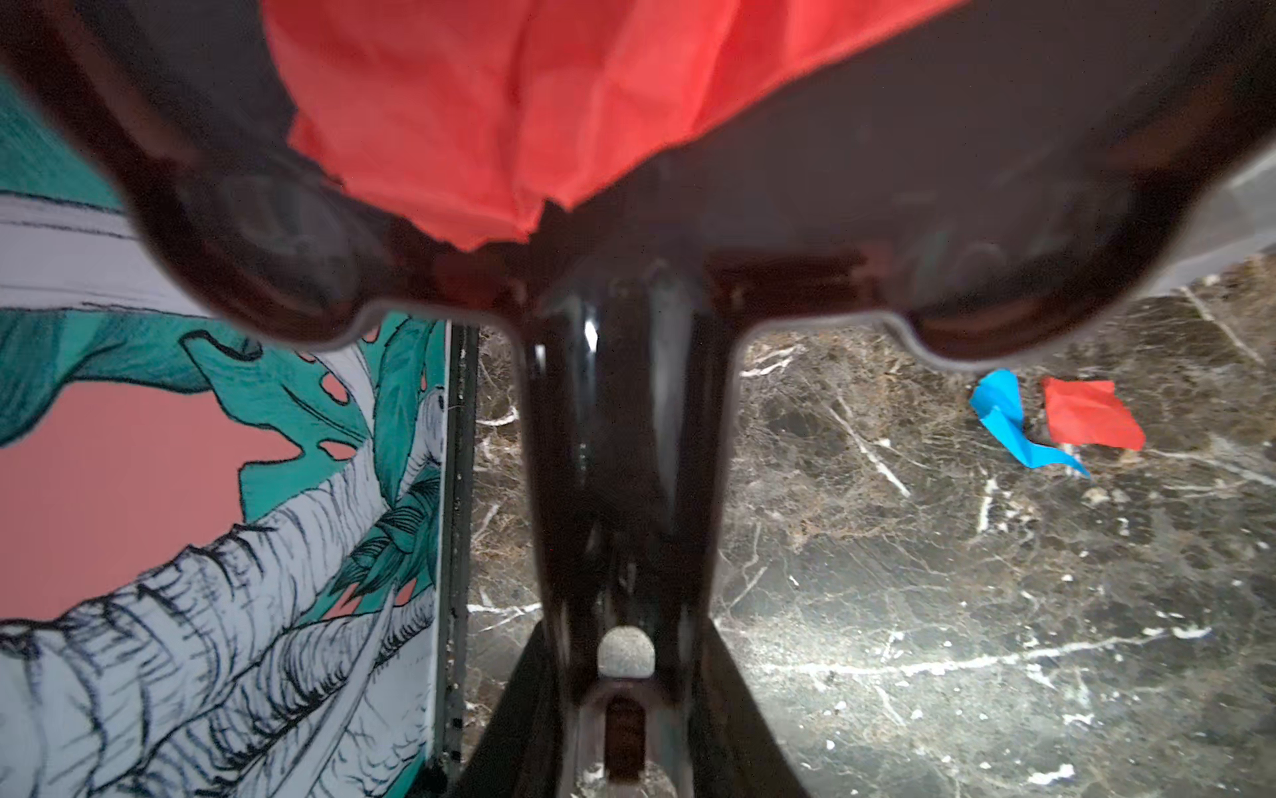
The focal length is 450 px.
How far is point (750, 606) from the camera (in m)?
0.371
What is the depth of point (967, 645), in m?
0.341
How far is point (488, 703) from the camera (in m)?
0.413
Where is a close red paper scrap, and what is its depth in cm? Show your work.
Position in the image: (1087, 417)
Edge pixels: (1091, 442), (1096, 380)
Span in the image = √((1096 − 1091)² + (442 − 380)²) = 62 px
Physical span ≈ 4.3 cm
Distance = focal length × physical span / span in the image = 450 × 4.3 / 62 = 31.2 cm
